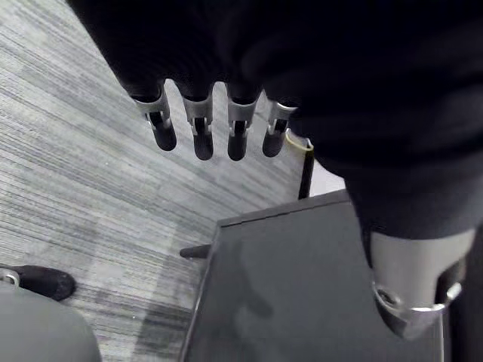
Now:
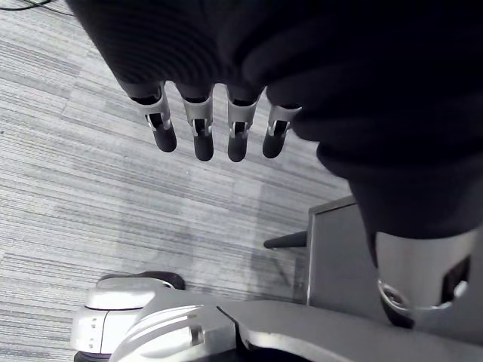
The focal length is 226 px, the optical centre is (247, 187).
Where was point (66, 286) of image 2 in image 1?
out of view
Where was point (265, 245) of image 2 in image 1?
[181, 253]
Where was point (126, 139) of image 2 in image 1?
[38, 112]
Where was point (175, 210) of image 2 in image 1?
[82, 201]
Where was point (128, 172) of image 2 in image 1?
[31, 148]
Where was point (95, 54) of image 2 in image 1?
[26, 15]
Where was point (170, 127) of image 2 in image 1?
on the gripper
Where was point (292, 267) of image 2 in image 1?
hidden
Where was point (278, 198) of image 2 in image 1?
[205, 207]
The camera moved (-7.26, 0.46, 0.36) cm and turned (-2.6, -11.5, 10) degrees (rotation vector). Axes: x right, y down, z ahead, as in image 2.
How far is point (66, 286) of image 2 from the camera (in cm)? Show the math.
Same point in image 1: out of view, so can't triangulate
Depth by eye: about 47.0 cm
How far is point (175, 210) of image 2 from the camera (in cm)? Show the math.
Same point in image 1: (82, 201)
Lens distortion: small
With the camera's turn undone = (82, 201) rotated by (2.6, 11.5, -10) degrees = (147, 211)
Parallax in x = 147 - 175 = -28 px
Pixels from centre = 147 - 247 = -100 px
Depth = (focal length * move right - pixels from centre * move ahead) / parallax = (226 * (-7.26) - (-100) * 0.36) / (-28) = (-1640.76 - (-36)) / (-28) = -1604.76 / (-28) = 57.3 cm
